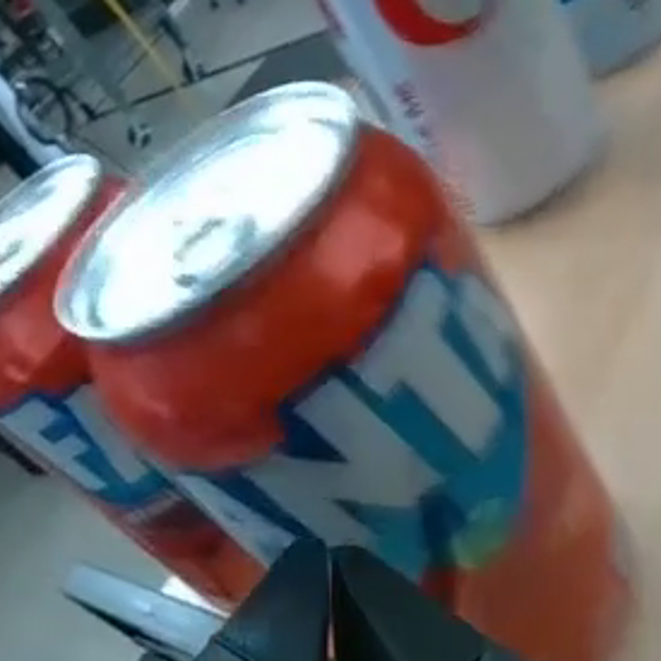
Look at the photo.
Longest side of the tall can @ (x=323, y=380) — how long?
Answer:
about 0.129 m
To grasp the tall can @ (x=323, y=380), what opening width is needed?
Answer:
about 0.058 m
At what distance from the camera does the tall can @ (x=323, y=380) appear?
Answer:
about 0.108 m
